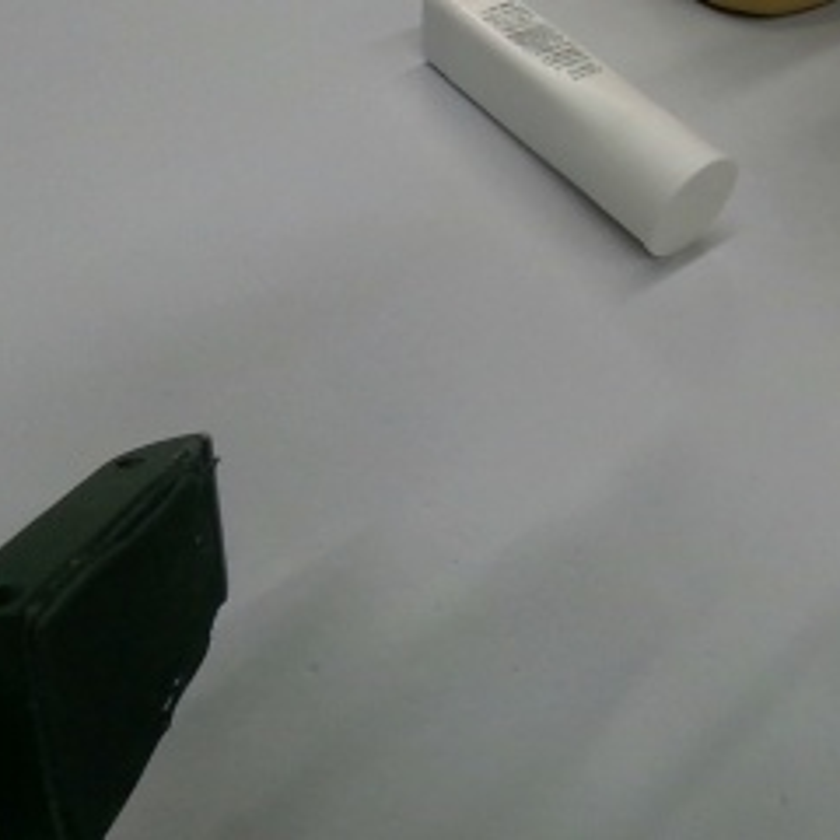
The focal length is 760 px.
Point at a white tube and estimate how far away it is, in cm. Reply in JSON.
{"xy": [579, 113], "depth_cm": 16.2}
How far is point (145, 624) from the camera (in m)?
0.073
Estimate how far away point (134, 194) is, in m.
0.163
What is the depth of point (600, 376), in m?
0.148
